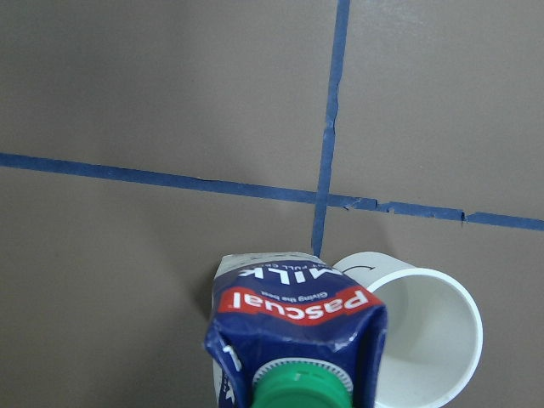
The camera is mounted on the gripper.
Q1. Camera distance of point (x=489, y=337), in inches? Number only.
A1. 13.9

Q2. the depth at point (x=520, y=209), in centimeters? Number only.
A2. 35.0

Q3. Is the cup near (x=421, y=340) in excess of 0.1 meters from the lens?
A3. Yes.

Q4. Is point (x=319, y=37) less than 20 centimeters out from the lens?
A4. No.

